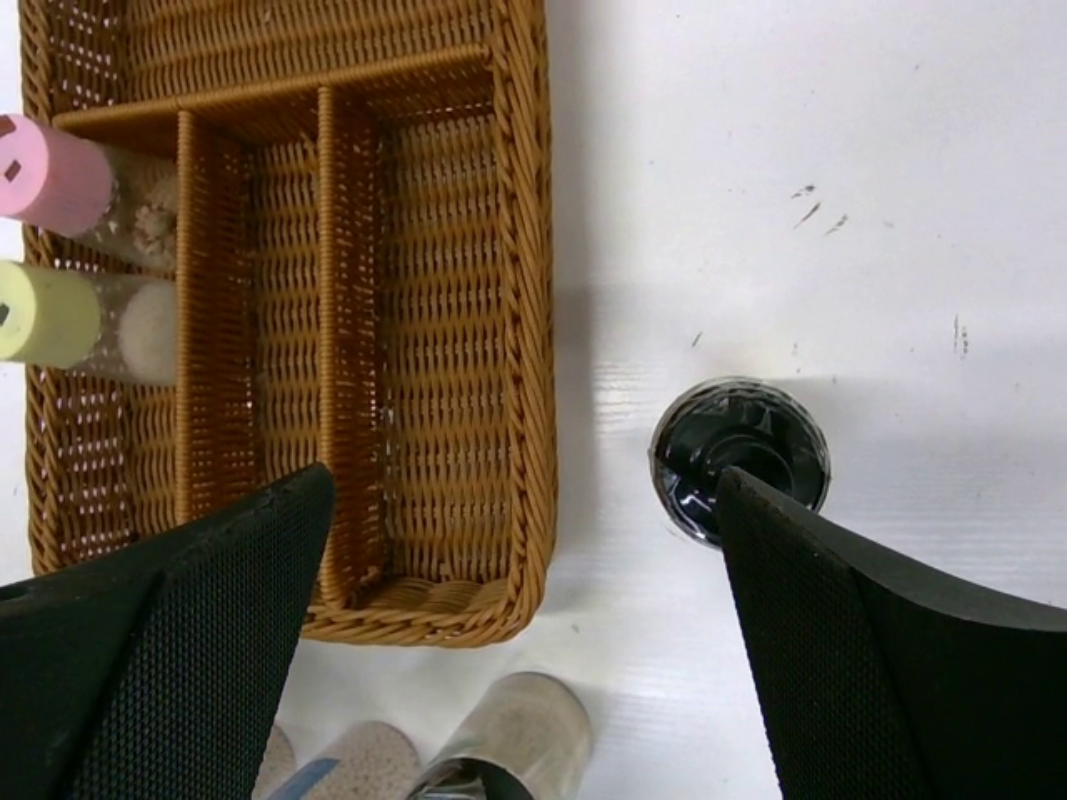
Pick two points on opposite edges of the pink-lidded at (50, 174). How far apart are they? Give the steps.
Actual size: about 4.5 cm
Edges: (34, 226), (64, 132)
Apparent size = sqrt((64 - 34)^2 + (226 - 132)^2) = 99 px
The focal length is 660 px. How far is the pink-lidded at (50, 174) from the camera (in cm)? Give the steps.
Depth = focal length * actual size / apparent size = 660 * 4.5 / 99 = 30.0 cm
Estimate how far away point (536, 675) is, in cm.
34.3
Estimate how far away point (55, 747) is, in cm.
6.8
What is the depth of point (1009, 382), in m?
0.291
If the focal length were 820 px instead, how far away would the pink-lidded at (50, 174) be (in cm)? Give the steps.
Depth = focal length * actual size / apparent size = 820 * 4.5 / 99 = 37.3 cm
